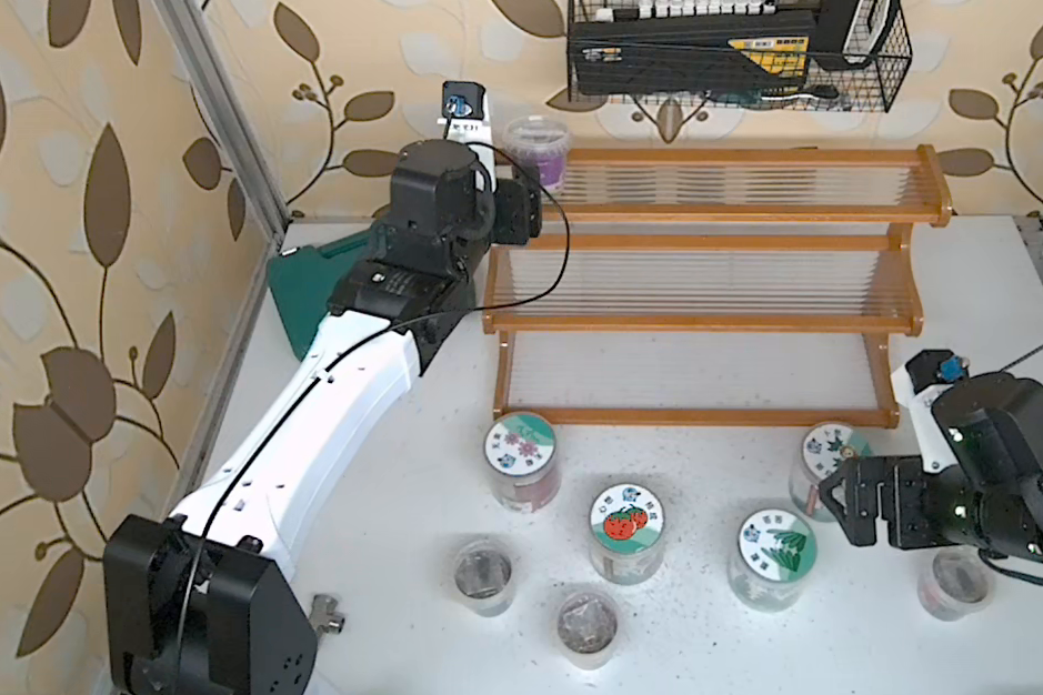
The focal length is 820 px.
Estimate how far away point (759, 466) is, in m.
0.980
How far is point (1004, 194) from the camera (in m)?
1.211
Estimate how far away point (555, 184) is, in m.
0.838
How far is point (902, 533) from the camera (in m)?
0.599
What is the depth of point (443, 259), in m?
0.607
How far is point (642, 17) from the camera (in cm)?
85.1
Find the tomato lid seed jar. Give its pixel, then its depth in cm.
(625, 521), 84.1 cm
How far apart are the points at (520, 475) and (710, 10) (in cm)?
53.4
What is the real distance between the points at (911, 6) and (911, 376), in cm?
55.4
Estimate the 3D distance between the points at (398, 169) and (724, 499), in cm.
56.4
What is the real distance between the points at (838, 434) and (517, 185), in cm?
45.7
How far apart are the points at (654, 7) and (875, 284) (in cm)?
45.5
